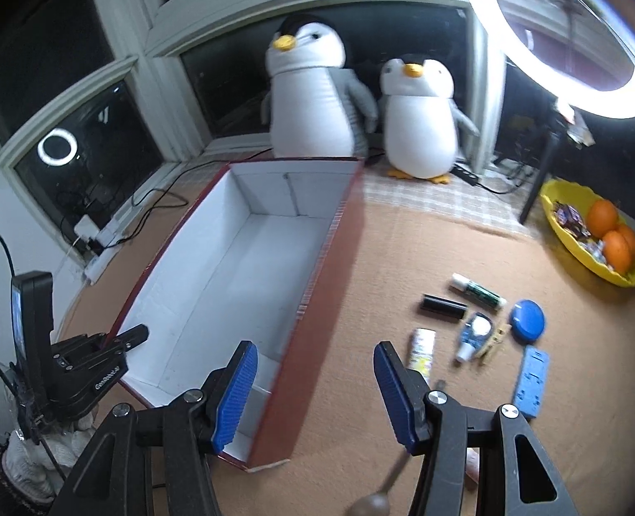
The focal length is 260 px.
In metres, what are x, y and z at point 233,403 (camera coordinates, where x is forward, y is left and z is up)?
(0.076, 0.030, -0.050)

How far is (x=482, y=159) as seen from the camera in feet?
1.237

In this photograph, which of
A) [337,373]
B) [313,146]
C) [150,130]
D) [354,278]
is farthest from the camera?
[150,130]

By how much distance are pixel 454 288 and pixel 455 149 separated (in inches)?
9.20

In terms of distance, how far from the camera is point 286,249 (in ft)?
1.146

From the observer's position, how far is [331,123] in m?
0.370

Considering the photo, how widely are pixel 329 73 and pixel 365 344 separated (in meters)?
0.379

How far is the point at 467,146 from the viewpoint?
0.395 meters

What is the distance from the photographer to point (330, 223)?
364 millimetres

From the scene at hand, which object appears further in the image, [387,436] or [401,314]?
[401,314]

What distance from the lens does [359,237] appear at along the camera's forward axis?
1.055 ft

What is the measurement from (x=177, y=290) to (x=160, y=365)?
0.318ft

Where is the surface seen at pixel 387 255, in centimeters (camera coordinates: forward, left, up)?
(31.5, -8.8, 0.4)

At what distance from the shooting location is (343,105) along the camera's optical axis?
35.9 centimetres

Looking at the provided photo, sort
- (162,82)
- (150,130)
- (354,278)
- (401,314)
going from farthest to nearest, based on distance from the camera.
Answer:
1. (150,130)
2. (162,82)
3. (354,278)
4. (401,314)

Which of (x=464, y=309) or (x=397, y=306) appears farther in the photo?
(x=397, y=306)

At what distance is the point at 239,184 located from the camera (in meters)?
0.362

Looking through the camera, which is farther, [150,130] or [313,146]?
[150,130]

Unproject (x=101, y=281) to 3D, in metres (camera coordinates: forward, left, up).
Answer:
(0.400, 0.454, -0.037)

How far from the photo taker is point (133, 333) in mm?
207

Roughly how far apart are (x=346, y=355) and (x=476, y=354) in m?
0.136

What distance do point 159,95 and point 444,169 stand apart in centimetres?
68.9

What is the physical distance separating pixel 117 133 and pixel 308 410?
2.413ft
